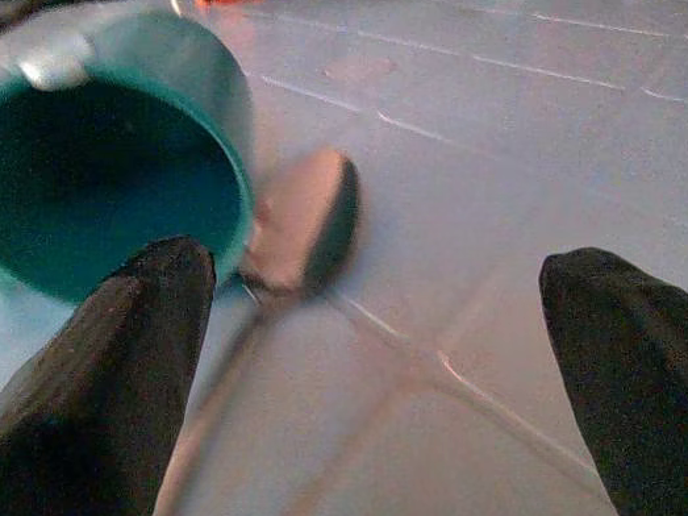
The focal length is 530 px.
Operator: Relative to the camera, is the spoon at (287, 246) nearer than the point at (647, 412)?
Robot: No.
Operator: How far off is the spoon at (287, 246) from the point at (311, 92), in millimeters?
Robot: 179 mm.
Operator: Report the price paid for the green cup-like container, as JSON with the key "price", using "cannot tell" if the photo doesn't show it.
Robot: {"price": "cannot tell"}
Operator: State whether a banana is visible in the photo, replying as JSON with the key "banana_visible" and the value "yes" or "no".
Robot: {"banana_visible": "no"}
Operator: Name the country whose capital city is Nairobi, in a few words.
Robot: Kenya
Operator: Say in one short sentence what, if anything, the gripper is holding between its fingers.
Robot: The gripper isn't holding anything between its fingers.
